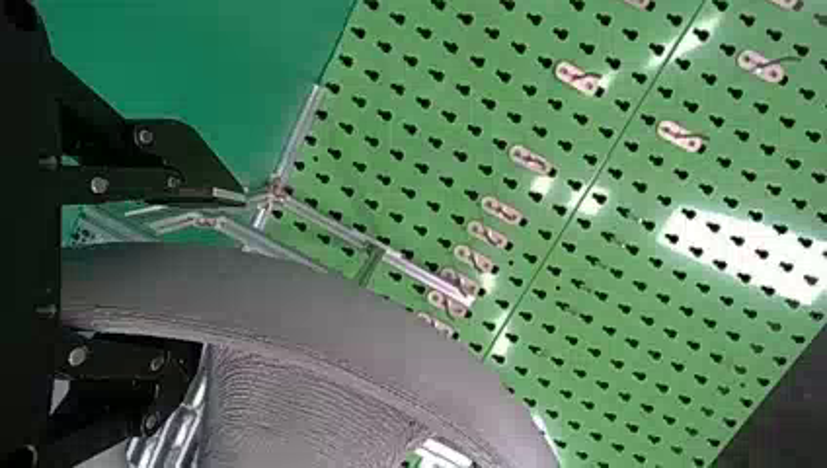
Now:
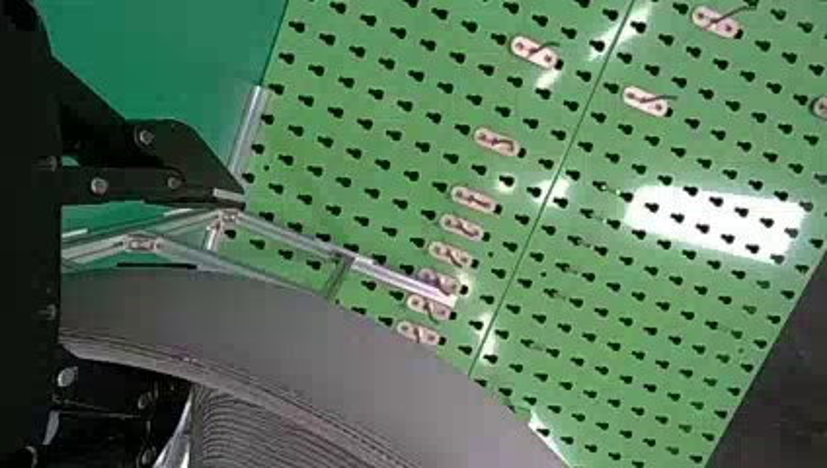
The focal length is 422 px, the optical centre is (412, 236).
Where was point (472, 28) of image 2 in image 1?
[521, 49]
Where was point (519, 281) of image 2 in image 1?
[534, 291]
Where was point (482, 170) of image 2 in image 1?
[513, 184]
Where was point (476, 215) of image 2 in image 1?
[502, 225]
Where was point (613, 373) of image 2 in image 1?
[612, 389]
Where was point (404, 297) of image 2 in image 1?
[426, 291]
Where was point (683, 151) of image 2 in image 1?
[711, 188]
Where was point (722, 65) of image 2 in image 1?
[762, 109]
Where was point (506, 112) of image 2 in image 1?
[542, 132]
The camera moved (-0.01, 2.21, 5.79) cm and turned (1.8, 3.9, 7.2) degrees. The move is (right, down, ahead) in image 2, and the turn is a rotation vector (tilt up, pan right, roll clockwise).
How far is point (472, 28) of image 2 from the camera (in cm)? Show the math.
In image 1: (521, 49)
Lens distortion: small
Without the rotation = (521, 49) rotated by (-1.8, -3.9, -7.2) degrees = (467, 57)
Parallax in y = 57 - 28 = 29 px
Pixels from centre = 57 - 236 = -179 px
Depth = (focal length * move down - pixels from centre * move ahead) / parallax = (422 * 2.21 - (-179) * 5.79) / 29 = (932.62 - (-1036.41)) / 29 = 1969.03 / 29 = 67.9 cm
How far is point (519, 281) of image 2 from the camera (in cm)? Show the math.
In image 1: (534, 291)
Lens distortion: small
Without the rotation = (534, 291) rotated by (-1.8, -3.9, -7.2) degrees = (511, 290)
Parallax in y = 290 - 281 = 9 px, too small to triangulate
Depth ~ 72.7 cm
